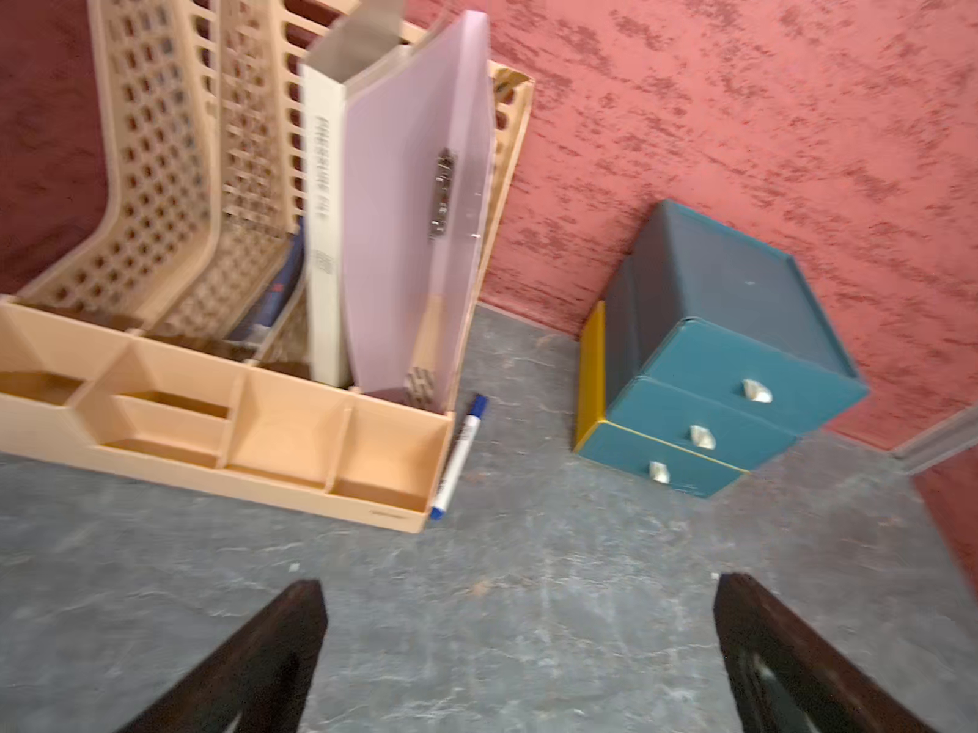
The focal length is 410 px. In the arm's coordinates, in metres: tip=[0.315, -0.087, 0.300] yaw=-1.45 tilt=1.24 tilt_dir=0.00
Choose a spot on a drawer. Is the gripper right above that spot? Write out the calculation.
Drawer: at (653, 408)
Spot straight below the gripper: (381, 716)
Offset right in the image ≈ 0.201 m
Offset up in the image ≈ 0.220 m
Image right, in the arm's axes = (cos(yaw), sin(yaw)) = (cos(-1.45), sin(-1.45)) = (0.121, -0.993)
Image up, in the arm's axes = (-sin(yaw), cos(yaw)) = (0.993, 0.121)
Move = offset right × image right + offset up × image up = 0.201 × (0.121, -0.993) + 0.220 × (0.993, 0.121) = (0.243, -0.173) m
Target = tip + move = (0.315, -0.087) + (0.243, -0.173) = (0.558, -0.260) m
Distance to move = √(0.243² + (-0.173)²) = 0.298 m
Lined up (within 0.02 m)? 0.298 ≥ 0.02, so no
